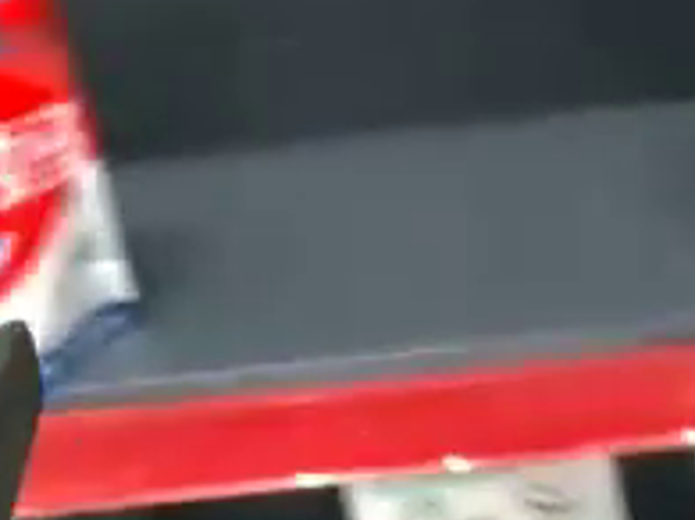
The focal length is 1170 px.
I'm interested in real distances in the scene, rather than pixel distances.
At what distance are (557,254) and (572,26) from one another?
0.511ft

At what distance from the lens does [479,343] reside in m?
0.417

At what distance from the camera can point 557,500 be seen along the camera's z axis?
0.750 metres

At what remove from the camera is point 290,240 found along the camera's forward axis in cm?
47.3

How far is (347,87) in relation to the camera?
550 mm

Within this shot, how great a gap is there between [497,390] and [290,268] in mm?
97

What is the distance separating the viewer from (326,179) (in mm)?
500

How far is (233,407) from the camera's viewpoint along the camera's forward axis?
1.388 feet

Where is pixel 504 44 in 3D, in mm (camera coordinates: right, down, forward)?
(73, -97, 557)

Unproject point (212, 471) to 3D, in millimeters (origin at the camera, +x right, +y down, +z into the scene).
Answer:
(-50, 78, 430)

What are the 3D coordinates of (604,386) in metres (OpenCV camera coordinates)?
(0.091, 0.045, 0.413)

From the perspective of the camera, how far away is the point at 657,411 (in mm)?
413

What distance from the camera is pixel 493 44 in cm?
55.8

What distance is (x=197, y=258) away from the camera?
473 millimetres

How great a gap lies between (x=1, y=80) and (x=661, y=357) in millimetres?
232
